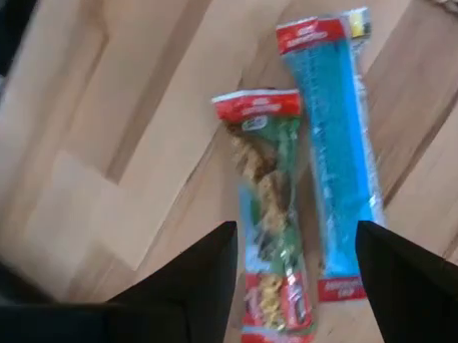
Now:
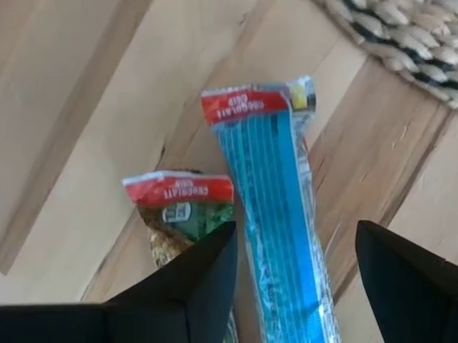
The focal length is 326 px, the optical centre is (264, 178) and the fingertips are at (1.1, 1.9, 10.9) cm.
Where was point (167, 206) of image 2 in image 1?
[247, 119]
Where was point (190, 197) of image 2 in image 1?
[265, 112]
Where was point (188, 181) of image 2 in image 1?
[264, 98]
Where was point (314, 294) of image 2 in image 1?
[366, 188]
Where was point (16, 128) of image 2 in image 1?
[127, 67]
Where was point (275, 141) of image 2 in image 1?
[336, 63]
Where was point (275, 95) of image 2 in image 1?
[336, 23]
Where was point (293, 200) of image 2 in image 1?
[350, 110]
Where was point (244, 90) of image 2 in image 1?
[311, 21]
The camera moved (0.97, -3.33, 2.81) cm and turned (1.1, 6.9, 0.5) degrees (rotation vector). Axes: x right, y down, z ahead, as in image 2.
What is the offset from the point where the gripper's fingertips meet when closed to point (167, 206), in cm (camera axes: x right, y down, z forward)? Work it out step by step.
Match in image 1: (247, 119)
Lens distortion: small
Without the rotation = (247, 119) rotated by (-1.1, -6.9, -0.5) degrees = (207, 125)
Disparity in y = 125 - 206 = -81 px
Pixels from centre = 125 - 178 = -53 px
Depth = (focal length · move down - pixels from centre · move ahead) / disparity = (326 · (-3.33) - (-53) · 2.81) / (-81) = (-1085.58 - (-148.93)) / (-81) = -936.65 / (-81) = 11.6 cm
Right of the camera = (x - centre x) · depth / focal length = (167 - 264) · 11.6 / 326 = -3.5 cm
Down from the camera = (y - centre y) · depth / focal length = (206 - 178) · 11.6 / 326 = 1.0 cm
From the fingertips = (right, down, depth) - fingertips = (-3.5, 1.0, 11.6) - (1.1, 1.9, 10.9) = (-4.6, -0.9, 0.7) cm
Would the fingertips close on that exact spot? maybe
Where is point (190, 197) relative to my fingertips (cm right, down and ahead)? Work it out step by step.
Match in image 1: (265, 112)
Lens distortion: small
Without the rotation = (265, 112) rotated by (-1.1, -6.9, -0.5) degrees = (225, 118)
Disparity in y = 118 - 197 = -79 px
Pixels from centre = 118 - 178 = -60 px
Depth = (focal length · move down - pixels from centre · move ahead) / disparity = (326 · (-3.33) - (-60) · 2.81) / (-79) = (-1085.58 - (-168.6)) / (-79) = -916.98 / (-79) = 11.6 cm
Right of the camera = (x - centre x) · depth / focal length = (190 - 264) · 11.6 / 326 = -2.6 cm
Down from the camera = (y - centre y) · depth / focal length = (197 - 178) · 11.6 / 326 = 0.7 cm
From the fingertips = (right, down, depth) - fingertips = (-2.6, 0.7, 11.6) - (1.1, 1.9, 10.9) = (-3.7, -1.2, 0.7) cm
Would the fingertips close on that exact spot? maybe
